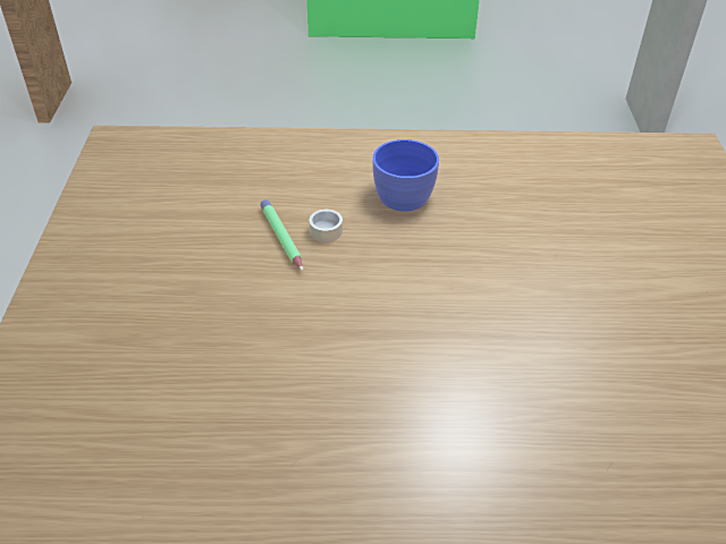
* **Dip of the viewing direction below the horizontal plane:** 44°
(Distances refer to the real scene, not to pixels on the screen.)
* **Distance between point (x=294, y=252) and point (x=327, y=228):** 67 mm
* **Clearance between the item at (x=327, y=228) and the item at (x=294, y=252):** 28 mm
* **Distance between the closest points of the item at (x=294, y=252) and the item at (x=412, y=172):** 133 mm
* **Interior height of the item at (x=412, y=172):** 55 mm
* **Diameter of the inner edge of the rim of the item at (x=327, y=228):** 35 mm
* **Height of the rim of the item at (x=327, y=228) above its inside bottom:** 15 mm
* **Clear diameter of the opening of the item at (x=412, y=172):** 79 mm
